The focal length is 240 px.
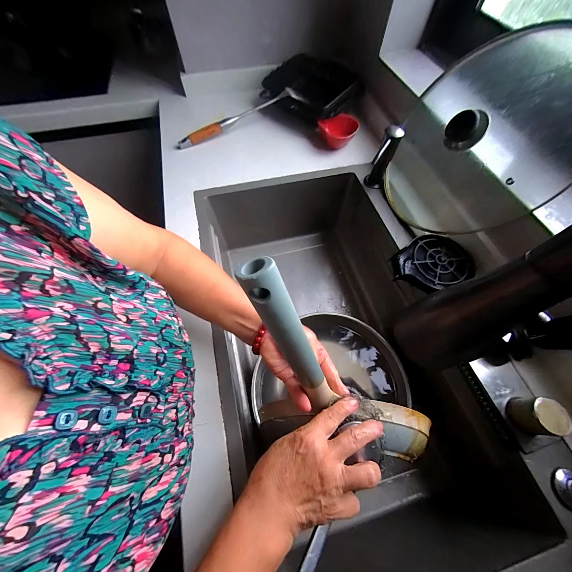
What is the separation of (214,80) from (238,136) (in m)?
0.198

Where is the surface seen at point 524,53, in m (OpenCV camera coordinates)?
(0.370, -0.361, 0.376)

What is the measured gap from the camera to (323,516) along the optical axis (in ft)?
0.726

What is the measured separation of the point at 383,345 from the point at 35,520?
1.747ft

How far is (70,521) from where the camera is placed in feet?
0.453

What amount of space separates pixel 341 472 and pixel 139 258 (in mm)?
312

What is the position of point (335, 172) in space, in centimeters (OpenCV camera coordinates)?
(12.3, -28.4, 60.4)

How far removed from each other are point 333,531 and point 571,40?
0.848 meters

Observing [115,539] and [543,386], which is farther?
[543,386]

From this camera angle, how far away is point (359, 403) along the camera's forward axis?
0.298 meters

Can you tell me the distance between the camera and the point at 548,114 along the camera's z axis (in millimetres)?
339

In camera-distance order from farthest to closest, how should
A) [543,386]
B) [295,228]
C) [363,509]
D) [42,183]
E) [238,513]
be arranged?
[295,228], [363,509], [543,386], [238,513], [42,183]

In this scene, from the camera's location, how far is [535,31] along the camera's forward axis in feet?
1.193

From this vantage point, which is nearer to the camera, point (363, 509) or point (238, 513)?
point (238, 513)

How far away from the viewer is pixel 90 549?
15.0cm

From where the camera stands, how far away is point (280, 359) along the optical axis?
323 millimetres

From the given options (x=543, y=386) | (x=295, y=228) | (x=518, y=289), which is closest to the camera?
(x=518, y=289)

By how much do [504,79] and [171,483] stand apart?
0.708 metres

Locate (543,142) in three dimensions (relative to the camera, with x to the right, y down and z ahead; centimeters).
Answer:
(37.1, -20.6, 34.9)

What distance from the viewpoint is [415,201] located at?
0.559 m

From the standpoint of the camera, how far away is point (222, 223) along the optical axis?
63.0cm

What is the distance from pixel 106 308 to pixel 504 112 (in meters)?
0.582

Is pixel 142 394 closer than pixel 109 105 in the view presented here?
Yes
